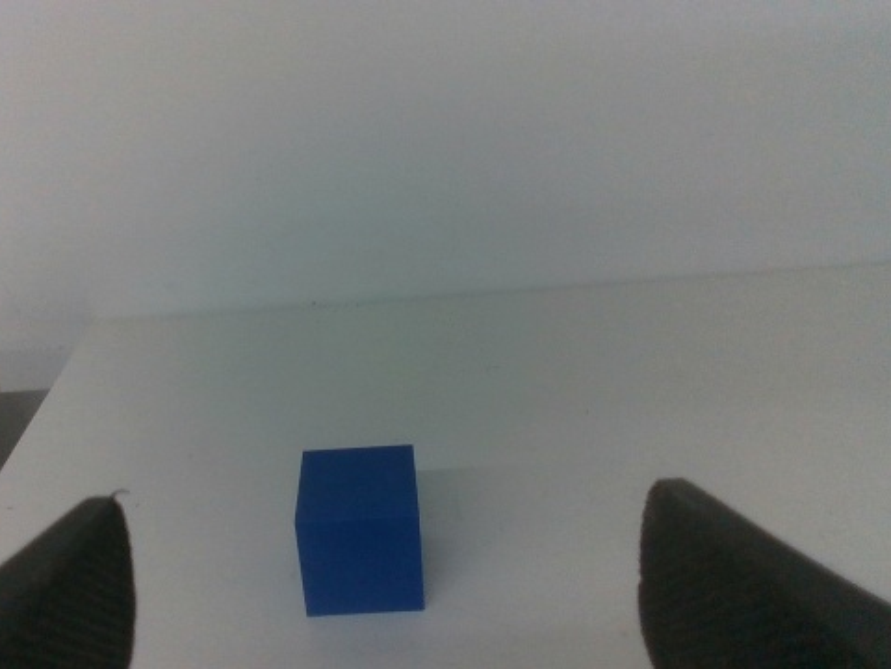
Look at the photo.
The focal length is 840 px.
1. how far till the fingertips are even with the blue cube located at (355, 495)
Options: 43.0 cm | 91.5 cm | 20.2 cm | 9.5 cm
20.2 cm
